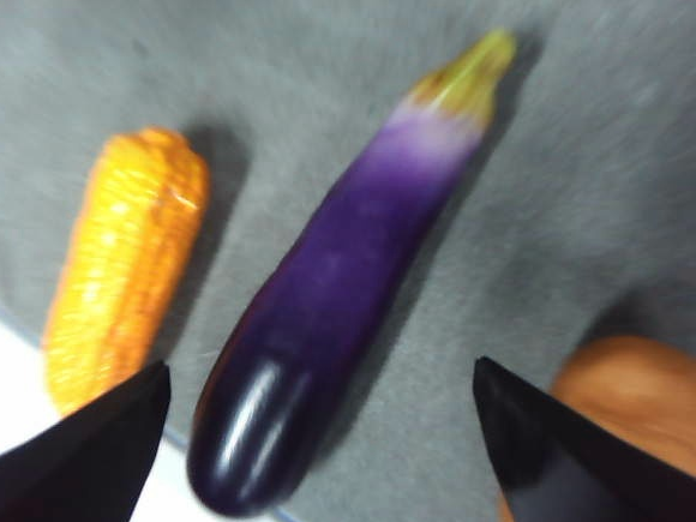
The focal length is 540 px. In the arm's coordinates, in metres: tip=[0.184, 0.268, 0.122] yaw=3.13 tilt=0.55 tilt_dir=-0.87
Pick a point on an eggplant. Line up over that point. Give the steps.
Eggplant: at (342, 283)
Going straight down, the gripper lands at: (414, 330)
Error right in the image ≈ -0.017 m
Error up in the image ≈ 0.020 m
Image right, in the arm's axes = (cos(yaw), sin(yaw)) = (cos(3.13), sin(3.13)) = (-1.000, 0.012)
Image up, in the arm's axes = (-sin(yaw), cos(yaw)) = (-0.012, -1.000)
Move = error right × image right + error up × image up = -0.017 × (-1.000, 0.012) + 0.020 × (-0.012, -1.000) = (0.017, -0.020) m
New position = tip + move = (0.184, 0.268) + (0.017, -0.020) = (0.201, 0.248) m
Distance to move = √(0.017² + (-0.020)²) = 0.026 m
Lined up to begin with (within 0.02 m)? 0.026 ≥ 0.02, so no
